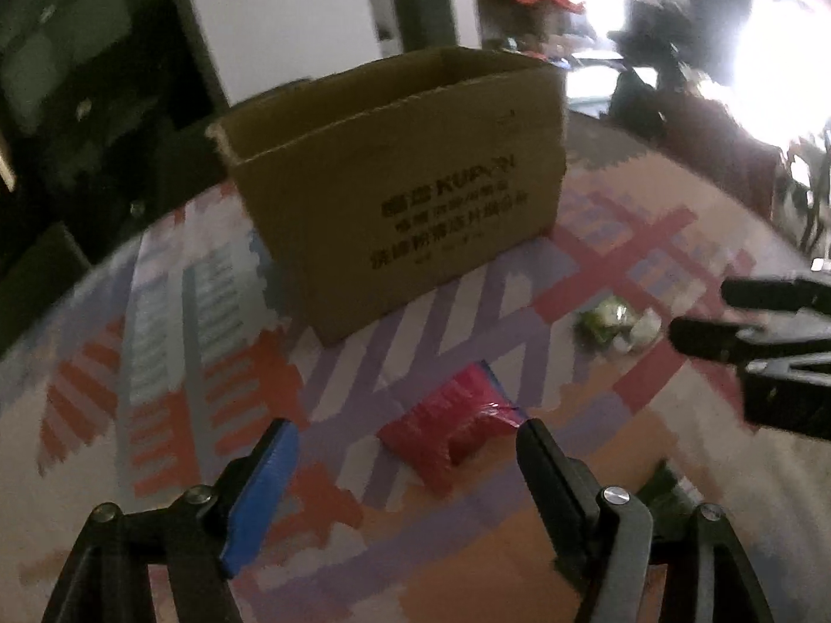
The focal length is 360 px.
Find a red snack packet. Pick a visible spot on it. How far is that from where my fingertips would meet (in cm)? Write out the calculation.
Where the fingertips would meet: pixel (406, 424), depth ≈ 13.1 cm
Red snack packet: pixel (452, 430), depth ≈ 17.9 cm
Ahead = object depth − fingertip depth = 17.9 − 13.1 = 4.8 cm
Right of the fingertips ≈ 2.4 cm
Down from the fingertips ≈ 1.7 cm
Straight-line distance = √(ahead² + right² + down²) = √(4.8² + 2.4² + 1.7²) = 5.6 cm
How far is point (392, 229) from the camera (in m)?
0.216
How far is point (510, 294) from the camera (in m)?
0.266
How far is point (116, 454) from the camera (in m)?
0.230
